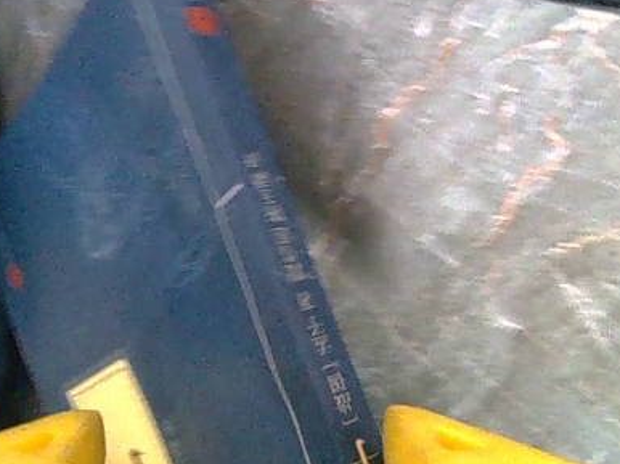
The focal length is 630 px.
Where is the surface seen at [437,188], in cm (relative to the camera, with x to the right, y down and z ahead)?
(2.2, -0.8, 11.4)

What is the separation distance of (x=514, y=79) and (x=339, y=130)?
0.113ft

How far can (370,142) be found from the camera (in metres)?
0.120

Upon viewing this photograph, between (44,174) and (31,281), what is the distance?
0.140ft

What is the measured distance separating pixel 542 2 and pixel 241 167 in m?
0.052

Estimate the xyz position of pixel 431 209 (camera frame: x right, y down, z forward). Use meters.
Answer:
(0.021, -0.004, 0.115)

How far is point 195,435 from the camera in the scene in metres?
0.141

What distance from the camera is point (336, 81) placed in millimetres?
122

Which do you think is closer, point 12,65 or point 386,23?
point 386,23

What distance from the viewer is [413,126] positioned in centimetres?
11.4

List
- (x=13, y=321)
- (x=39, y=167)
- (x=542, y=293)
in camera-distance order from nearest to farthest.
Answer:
(x=542, y=293) < (x=39, y=167) < (x=13, y=321)

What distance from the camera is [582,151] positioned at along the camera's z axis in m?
0.099

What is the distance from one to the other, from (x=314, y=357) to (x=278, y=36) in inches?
2.62

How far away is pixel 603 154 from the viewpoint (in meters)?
0.097

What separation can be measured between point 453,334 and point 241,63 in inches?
2.79

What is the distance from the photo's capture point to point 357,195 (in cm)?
12.4

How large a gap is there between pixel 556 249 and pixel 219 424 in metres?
0.074

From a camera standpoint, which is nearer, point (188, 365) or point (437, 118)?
point (437, 118)

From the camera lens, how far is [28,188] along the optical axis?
0.171m

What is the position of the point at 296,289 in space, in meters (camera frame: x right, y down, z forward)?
(-0.002, 0.009, 0.101)

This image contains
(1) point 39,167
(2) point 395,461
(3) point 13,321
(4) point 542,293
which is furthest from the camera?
(3) point 13,321

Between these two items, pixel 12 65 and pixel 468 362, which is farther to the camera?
pixel 12 65

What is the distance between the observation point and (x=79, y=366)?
17.9cm
